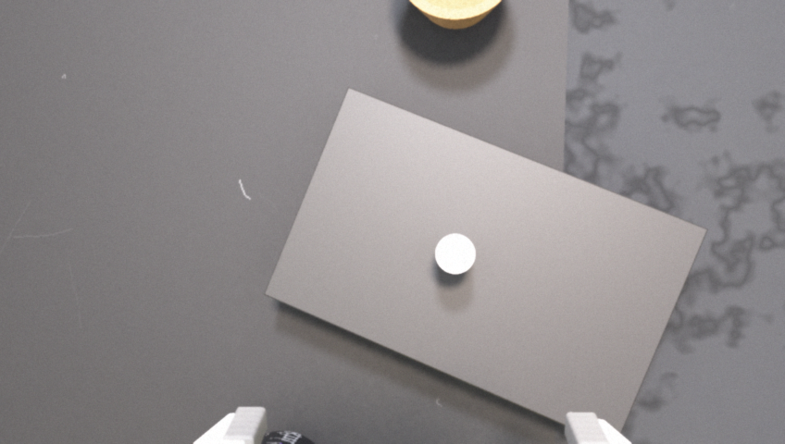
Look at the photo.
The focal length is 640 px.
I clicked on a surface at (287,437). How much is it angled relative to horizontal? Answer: About 88 degrees
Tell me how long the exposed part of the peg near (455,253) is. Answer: About 0.9 inches
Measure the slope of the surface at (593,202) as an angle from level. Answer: About 0 degrees
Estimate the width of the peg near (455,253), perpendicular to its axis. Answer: About 0.5 inches
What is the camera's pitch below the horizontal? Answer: About 84 degrees
